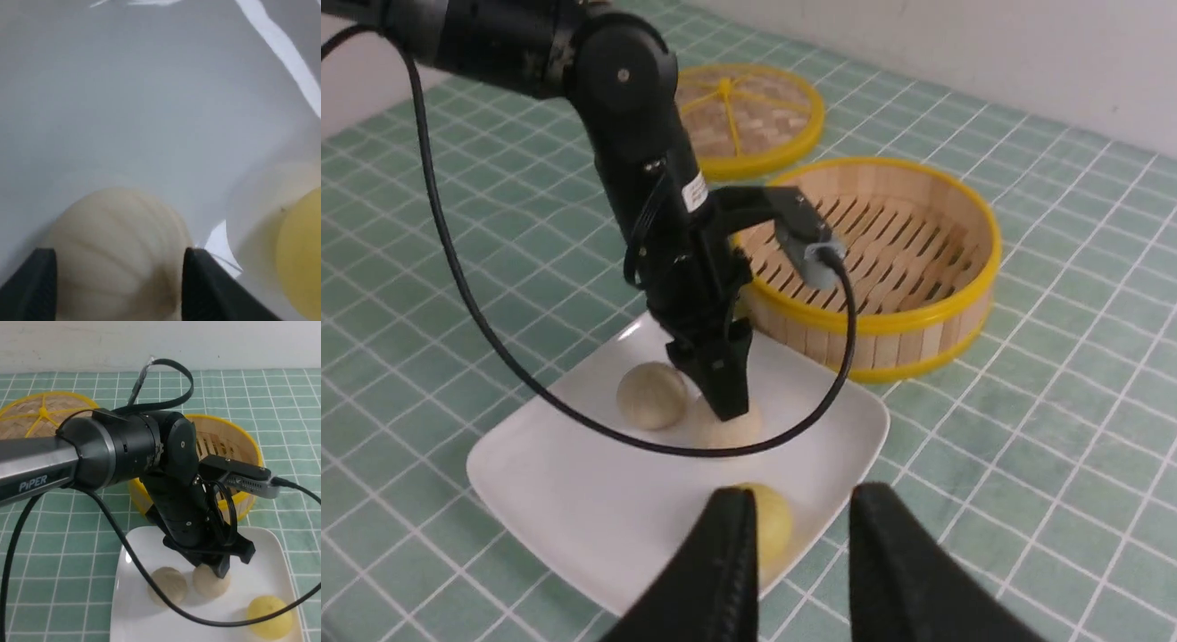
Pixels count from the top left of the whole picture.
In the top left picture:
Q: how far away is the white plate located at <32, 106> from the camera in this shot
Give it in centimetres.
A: 13.8
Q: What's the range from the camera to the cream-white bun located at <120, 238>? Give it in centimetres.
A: 13.1
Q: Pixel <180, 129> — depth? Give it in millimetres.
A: 159
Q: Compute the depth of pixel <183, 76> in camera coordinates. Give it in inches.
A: 6.3
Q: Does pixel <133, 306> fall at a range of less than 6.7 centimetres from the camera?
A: No.
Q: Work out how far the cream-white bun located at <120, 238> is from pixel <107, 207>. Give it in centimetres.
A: 1.2
